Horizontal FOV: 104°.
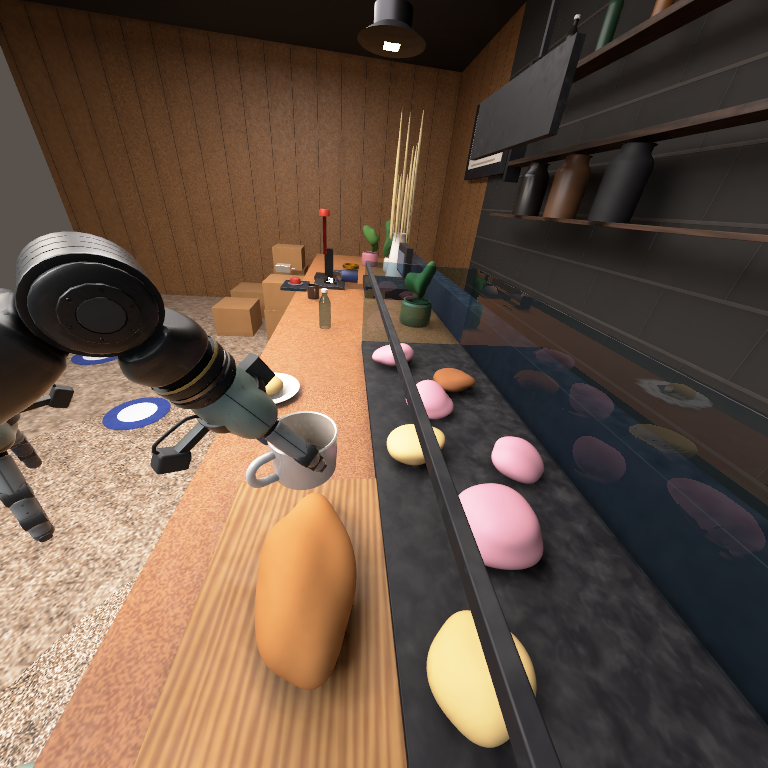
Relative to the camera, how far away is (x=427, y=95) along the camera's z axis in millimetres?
4135

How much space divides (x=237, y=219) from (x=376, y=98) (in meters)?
2.605

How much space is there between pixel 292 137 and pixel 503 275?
3.666 meters

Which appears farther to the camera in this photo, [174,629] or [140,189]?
[140,189]

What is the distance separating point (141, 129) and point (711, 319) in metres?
6.200

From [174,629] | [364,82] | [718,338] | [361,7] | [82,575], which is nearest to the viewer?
[174,629]

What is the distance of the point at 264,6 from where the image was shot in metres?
3.041

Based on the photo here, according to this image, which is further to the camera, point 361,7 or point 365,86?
point 365,86

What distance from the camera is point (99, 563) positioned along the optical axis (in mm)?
1455

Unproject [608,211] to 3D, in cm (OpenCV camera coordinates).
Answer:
(104.1, -80.0, 139.4)

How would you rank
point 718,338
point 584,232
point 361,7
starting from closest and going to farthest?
1. point 718,338
2. point 584,232
3. point 361,7

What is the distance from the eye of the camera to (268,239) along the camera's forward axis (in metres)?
4.827

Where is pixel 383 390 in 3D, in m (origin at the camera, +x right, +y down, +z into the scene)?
(-0.002, 0.025, 1.156)

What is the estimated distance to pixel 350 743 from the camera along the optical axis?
0.401 m

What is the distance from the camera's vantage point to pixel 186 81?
382.0 cm

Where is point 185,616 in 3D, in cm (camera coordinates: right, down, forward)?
(-34.5, 40.4, 52.2)

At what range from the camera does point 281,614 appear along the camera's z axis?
0.420 m

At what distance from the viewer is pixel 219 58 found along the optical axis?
12.295 ft

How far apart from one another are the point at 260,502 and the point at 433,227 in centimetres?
528.6

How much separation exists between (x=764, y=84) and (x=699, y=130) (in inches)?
8.95

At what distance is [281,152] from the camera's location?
4.283 m

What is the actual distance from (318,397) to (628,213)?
1.626 m
